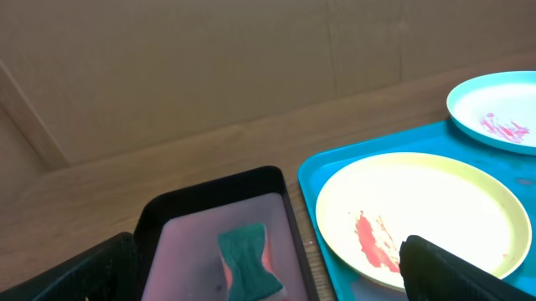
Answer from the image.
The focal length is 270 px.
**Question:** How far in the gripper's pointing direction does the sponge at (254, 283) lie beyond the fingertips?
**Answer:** 9.1 centimetres

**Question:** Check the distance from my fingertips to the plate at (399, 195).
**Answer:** 26.8 centimetres

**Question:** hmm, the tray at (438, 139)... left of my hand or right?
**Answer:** right

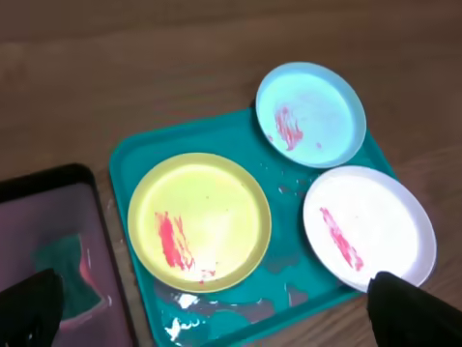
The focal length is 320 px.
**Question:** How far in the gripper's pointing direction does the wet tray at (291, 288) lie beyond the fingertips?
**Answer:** 23.4 centimetres

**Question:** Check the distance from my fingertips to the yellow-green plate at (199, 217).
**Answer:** 33.5 centimetres

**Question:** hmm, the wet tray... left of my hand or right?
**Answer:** right

